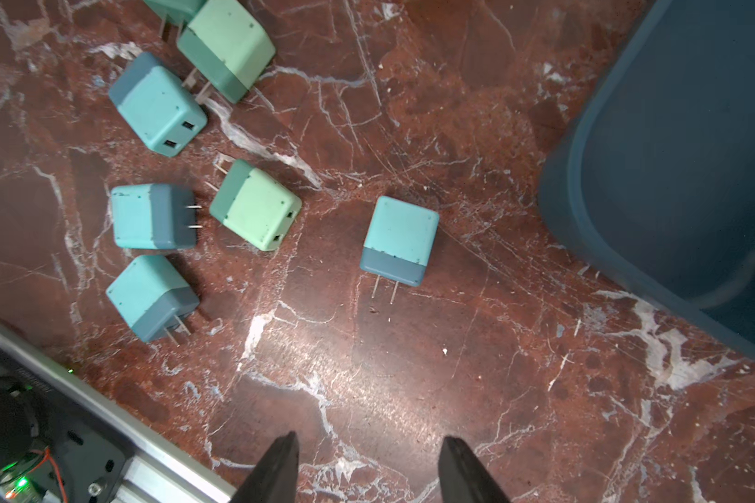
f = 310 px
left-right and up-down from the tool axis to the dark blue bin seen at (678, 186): 19.2 cm to the right, 4.7 cm up.
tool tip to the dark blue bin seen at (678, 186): 23.8 cm.
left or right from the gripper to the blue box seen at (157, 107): Left.
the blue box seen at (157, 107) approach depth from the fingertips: 16.2 cm.
